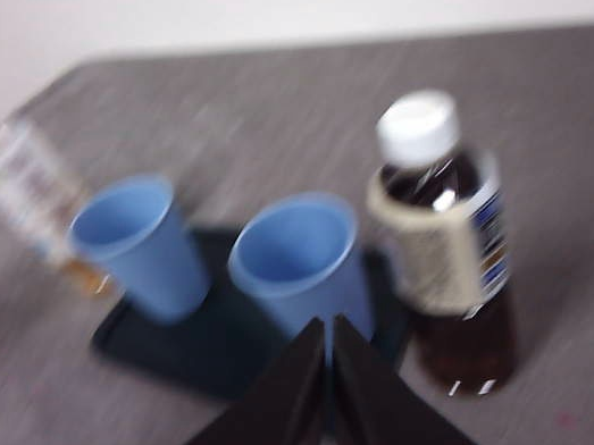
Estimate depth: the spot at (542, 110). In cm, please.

50.5

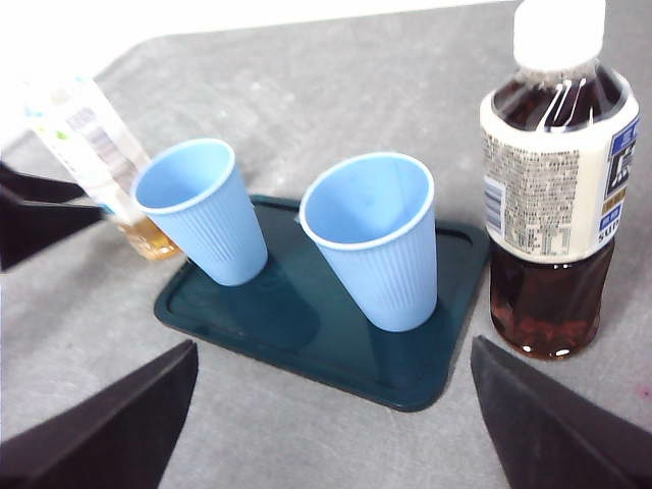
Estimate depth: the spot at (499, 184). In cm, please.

20.5

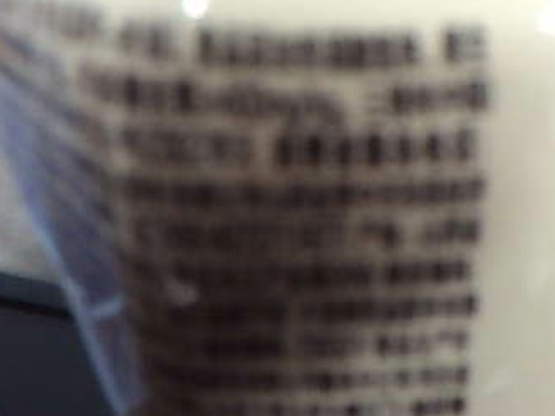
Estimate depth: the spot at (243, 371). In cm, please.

6.3

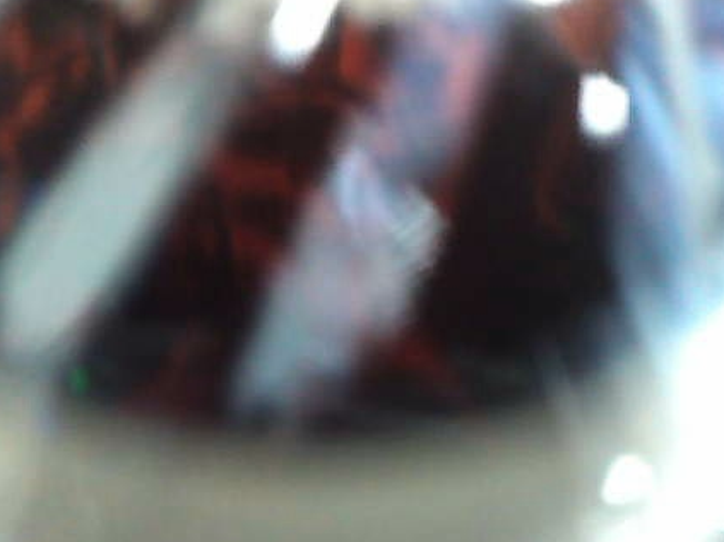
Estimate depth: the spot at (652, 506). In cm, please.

9.9

